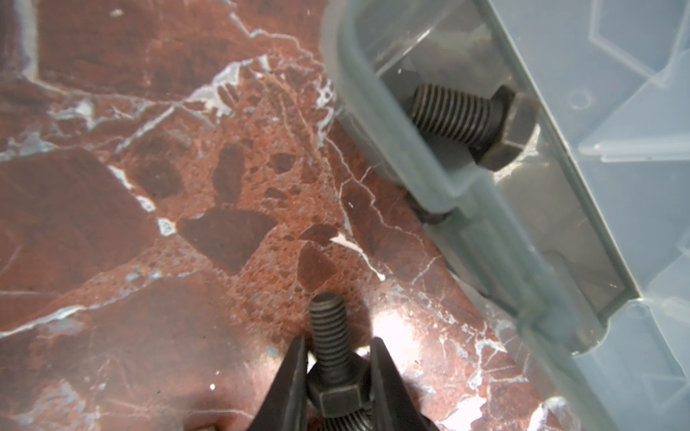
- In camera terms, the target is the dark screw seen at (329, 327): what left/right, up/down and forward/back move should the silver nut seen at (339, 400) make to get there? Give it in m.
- left 0.00m / up 0.02m / forward 0.00m
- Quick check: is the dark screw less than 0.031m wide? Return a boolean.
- true
